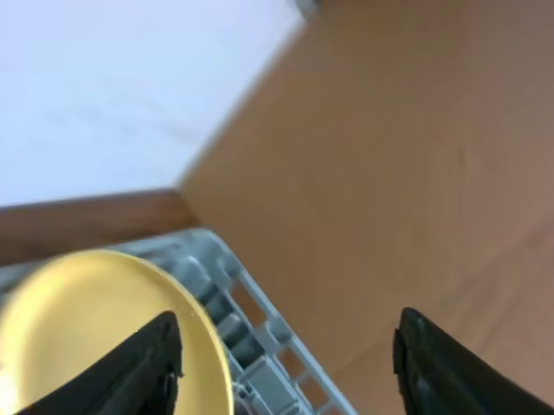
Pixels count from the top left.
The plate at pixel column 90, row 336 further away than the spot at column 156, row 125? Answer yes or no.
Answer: no
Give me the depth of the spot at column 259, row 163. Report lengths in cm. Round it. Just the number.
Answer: 62
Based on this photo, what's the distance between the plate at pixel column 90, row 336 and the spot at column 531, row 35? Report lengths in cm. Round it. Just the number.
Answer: 56
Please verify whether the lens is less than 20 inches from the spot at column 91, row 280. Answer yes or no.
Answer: yes
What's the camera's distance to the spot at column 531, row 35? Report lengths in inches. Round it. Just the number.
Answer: 17
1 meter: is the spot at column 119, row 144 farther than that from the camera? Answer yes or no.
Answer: no
